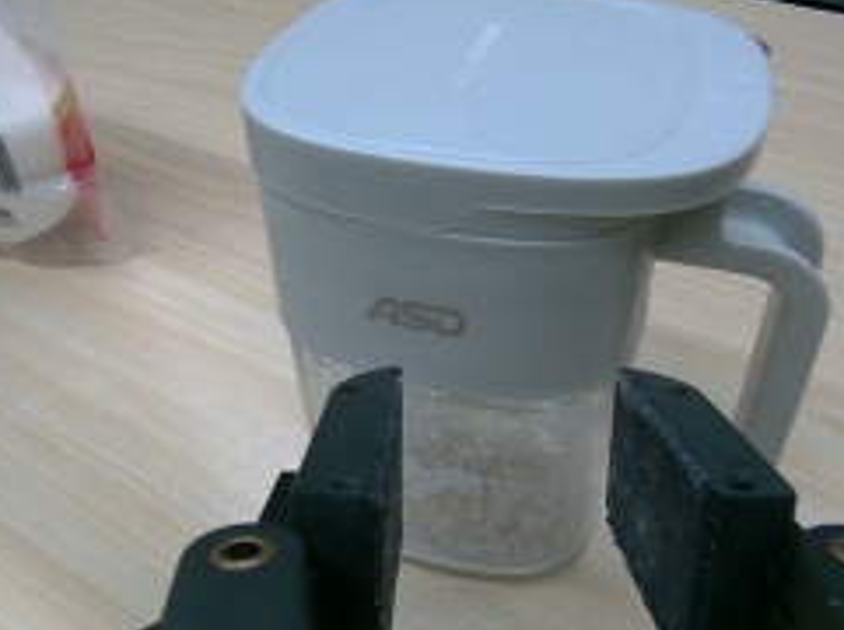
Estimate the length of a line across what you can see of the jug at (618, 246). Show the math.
Physical span ≈ 10.0 cm
Edge pixels: (281, 314), (803, 210)
Span in pixels = sqrt((803 - 281)^2 + (314 - 210)^2) = 532 px
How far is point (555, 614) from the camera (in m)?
0.18
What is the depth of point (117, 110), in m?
0.36
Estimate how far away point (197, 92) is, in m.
0.38
